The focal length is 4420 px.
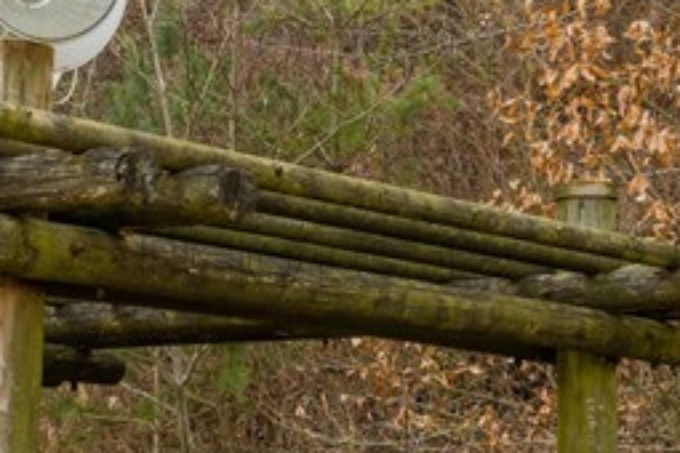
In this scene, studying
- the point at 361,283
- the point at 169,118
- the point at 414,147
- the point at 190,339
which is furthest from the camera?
the point at 414,147

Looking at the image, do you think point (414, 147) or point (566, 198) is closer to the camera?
point (566, 198)

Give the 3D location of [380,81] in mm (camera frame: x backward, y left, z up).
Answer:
(-19037, -172, 626)

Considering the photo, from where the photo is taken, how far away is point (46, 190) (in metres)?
8.49

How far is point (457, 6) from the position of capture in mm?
25392

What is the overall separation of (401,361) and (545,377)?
797 mm

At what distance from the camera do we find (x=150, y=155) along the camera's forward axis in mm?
8466

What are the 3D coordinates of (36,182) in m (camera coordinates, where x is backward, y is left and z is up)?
(-8.51, 0.58, 0.08)

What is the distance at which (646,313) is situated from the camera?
39.9 feet

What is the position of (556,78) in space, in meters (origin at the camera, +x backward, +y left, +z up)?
(-19.32, -0.94, 0.65)

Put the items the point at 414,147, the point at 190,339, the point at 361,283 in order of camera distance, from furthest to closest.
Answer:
the point at 414,147, the point at 190,339, the point at 361,283

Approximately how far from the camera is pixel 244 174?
8675 millimetres

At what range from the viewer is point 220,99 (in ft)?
64.0

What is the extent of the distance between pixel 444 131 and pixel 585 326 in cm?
1102

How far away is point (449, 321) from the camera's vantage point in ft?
36.2

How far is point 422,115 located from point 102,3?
13.5 m

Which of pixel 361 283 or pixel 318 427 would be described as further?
pixel 318 427

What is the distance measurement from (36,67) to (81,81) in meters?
13.9

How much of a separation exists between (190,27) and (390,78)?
1.47 metres

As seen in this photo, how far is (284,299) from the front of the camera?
33.4ft

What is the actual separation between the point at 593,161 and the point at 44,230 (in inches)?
411

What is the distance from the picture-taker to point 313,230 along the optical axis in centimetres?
1035
